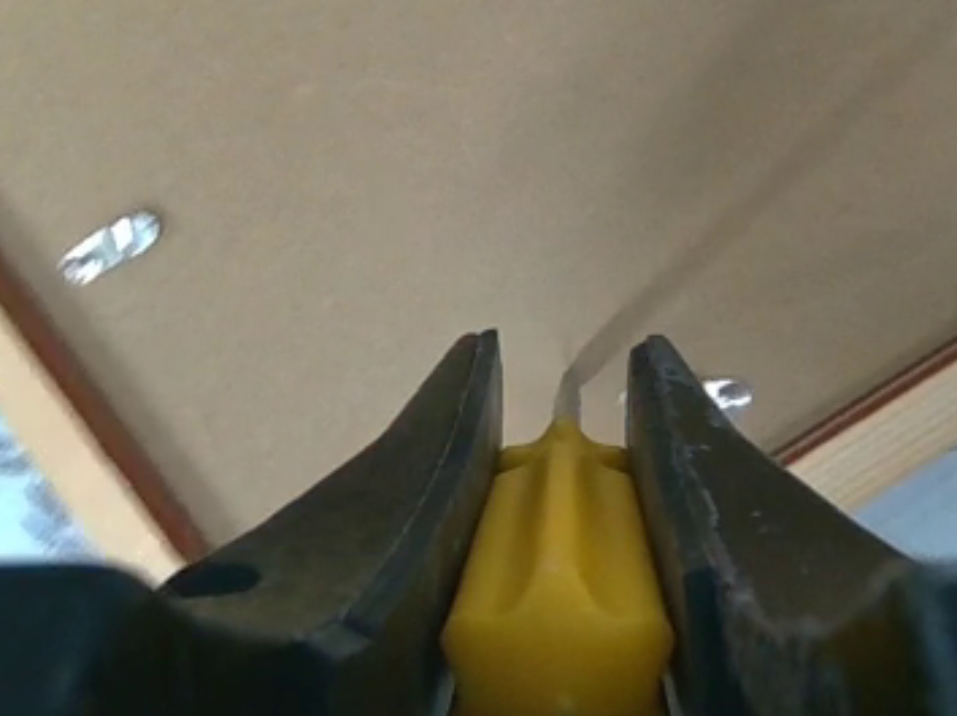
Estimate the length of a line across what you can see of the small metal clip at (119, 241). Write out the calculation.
Real span ~ 2.5 cm
Endpoints: (60, 273), (158, 221)
Span in pixels = sqrt((158 - 60)**2 + (273 - 221)**2) = 111 px
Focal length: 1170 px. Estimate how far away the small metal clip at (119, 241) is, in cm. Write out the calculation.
Distance from the camera = focal length * real span / span in pixels = 1170 * 2.5 / 111 = 26.4 cm
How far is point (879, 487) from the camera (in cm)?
23.7
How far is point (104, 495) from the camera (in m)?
0.243
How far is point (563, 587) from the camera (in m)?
0.086
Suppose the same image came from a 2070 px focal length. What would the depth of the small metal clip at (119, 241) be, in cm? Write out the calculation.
Distance from the camera = focal length * real span / span in pixels = 2070 * 2.5 / 111 = 46.6 cm
